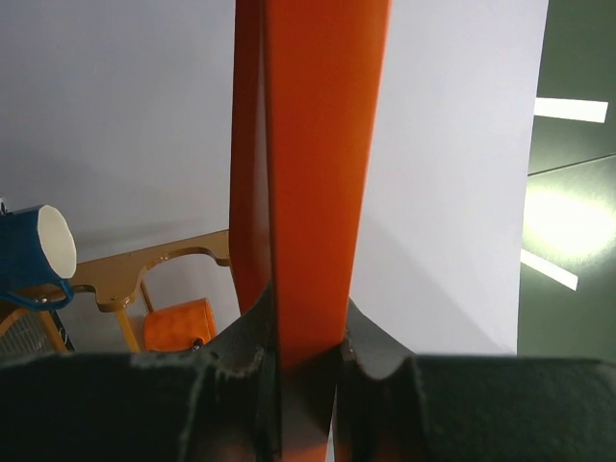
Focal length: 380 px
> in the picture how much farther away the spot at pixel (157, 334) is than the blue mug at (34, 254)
11.4cm.
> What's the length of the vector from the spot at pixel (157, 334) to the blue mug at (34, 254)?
I get 17.4cm.
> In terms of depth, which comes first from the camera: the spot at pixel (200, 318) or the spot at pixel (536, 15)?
The spot at pixel (200, 318) is closer to the camera.
